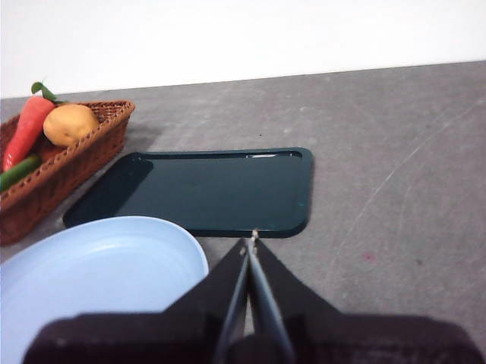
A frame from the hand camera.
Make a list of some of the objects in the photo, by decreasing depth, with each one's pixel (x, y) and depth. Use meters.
red chili pepper: [33, 115], 0.498 m
yellow potato: [64, 126], 0.478 m
green cucumber: [20, 171], 0.430 m
dark green tray: [219, 193], 0.381 m
brown wicker basket: [24, 205], 0.342 m
light blue plate: [121, 264], 0.315 m

